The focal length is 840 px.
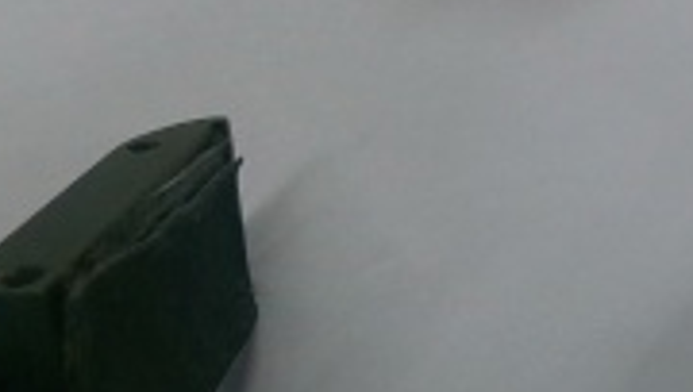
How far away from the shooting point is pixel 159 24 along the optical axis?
0.126m

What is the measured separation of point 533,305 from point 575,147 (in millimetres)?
23

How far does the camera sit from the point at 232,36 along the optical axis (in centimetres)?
12.3

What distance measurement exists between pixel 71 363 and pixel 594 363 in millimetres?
57

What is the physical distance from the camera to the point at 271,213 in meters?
0.110

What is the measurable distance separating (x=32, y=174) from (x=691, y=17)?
9.1 centimetres

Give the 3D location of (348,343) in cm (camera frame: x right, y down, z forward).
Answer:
(0.1, 1.8, 10.1)

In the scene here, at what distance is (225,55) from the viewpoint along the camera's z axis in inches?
4.72

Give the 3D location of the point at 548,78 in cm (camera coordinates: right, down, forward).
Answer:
(2.8, -1.6, 11.3)

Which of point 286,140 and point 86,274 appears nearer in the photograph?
point 86,274

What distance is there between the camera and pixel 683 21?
114mm

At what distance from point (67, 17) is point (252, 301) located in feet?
0.185

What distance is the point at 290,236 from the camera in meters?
0.108

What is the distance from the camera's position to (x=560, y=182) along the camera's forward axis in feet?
0.348

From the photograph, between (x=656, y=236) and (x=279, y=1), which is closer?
(x=656, y=236)

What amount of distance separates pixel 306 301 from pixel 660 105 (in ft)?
0.176

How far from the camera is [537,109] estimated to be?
0.365 ft

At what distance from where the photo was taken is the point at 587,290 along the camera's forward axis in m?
0.099

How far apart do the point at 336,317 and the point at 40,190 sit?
0.039 meters

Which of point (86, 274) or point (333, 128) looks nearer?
point (86, 274)

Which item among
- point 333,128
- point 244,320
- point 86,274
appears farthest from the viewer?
point 333,128

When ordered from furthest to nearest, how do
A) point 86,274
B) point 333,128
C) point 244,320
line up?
point 333,128
point 244,320
point 86,274

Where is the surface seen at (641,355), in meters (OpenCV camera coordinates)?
(0.035, 0.019, 0.094)
